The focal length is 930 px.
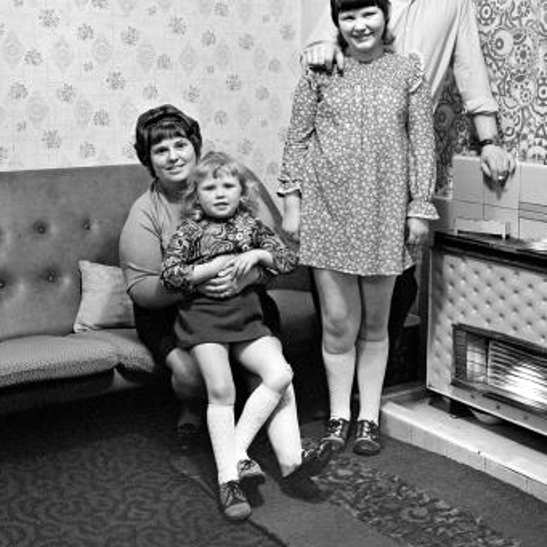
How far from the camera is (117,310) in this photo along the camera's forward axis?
127 inches

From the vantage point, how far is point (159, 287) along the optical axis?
279cm

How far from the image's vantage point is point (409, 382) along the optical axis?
347cm

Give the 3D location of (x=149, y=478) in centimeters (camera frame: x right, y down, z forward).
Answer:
(-36, 59, 277)

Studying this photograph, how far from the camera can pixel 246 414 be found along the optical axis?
2629 millimetres

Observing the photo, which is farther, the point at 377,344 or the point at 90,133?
the point at 90,133

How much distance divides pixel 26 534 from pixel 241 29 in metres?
2.27

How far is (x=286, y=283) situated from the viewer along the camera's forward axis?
353 cm

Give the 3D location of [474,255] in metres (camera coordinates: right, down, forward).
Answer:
(0.64, -0.06, 2.96)

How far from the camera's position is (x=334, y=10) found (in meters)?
2.79

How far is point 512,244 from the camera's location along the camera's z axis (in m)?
2.86

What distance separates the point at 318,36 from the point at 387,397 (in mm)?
1266

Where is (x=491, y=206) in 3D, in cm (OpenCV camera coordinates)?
(73, -22, 306)

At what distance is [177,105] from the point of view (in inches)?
149

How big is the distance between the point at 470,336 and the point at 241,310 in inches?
31.6

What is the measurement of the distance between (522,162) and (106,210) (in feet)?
4.94

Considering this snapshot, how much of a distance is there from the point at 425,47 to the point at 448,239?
64cm

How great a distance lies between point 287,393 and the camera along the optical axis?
106 inches

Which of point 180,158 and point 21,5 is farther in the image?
point 21,5

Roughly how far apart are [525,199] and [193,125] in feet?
3.58

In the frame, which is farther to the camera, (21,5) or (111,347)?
(21,5)
